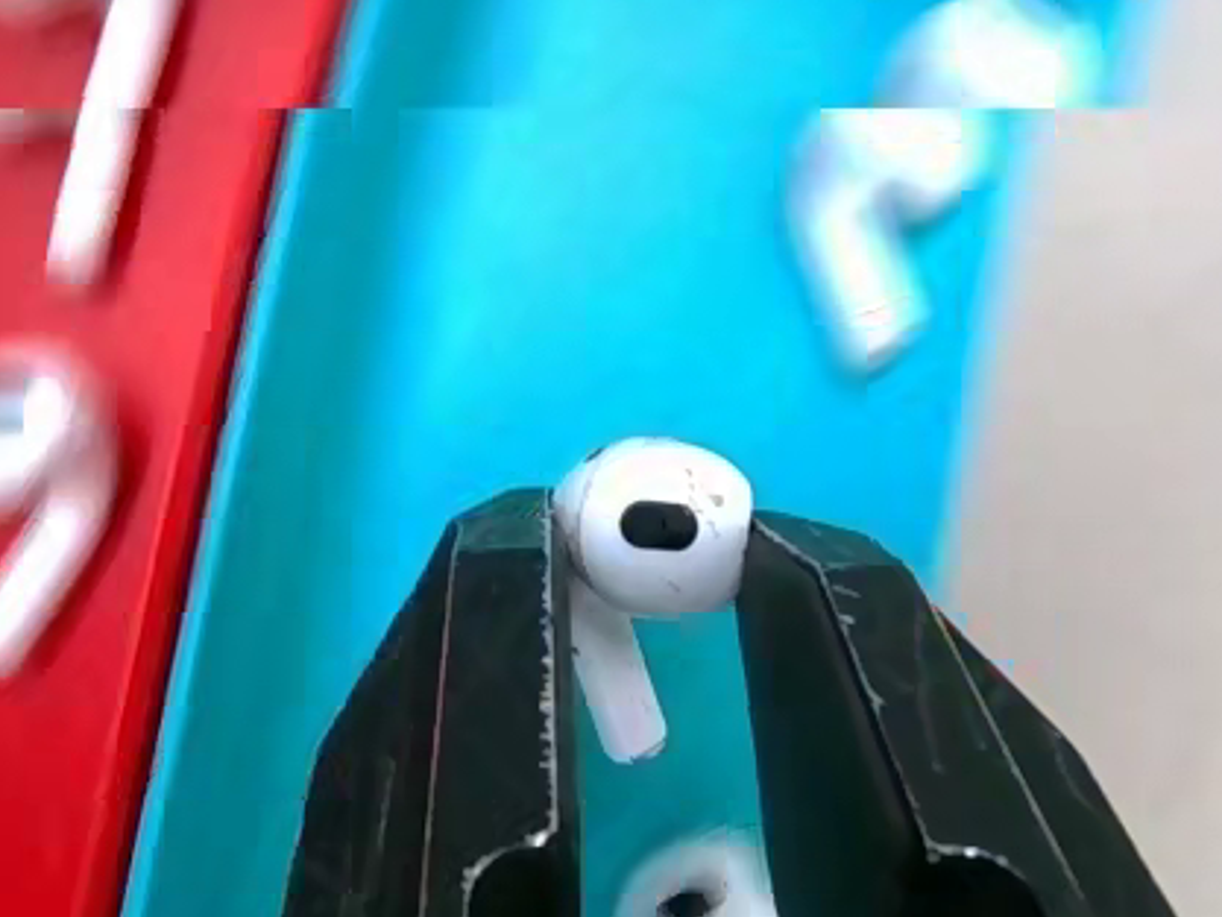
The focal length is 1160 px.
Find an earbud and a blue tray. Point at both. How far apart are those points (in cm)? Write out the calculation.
Earbud: pixel (21, 440), depth ≈ 12.3 cm
Blue tray: pixel (531, 265), depth ≈ 12.9 cm
Gap across the image ≈ 5.8 cm
Depth gap = 12.9 − 12.3 = 0.6 cm
Distance = √(gap across the image² + depth gap²) = √(5.8² + 0.6²) = 5.8 cm
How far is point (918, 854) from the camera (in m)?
0.061
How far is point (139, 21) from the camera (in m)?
0.126
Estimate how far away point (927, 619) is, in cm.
7.6
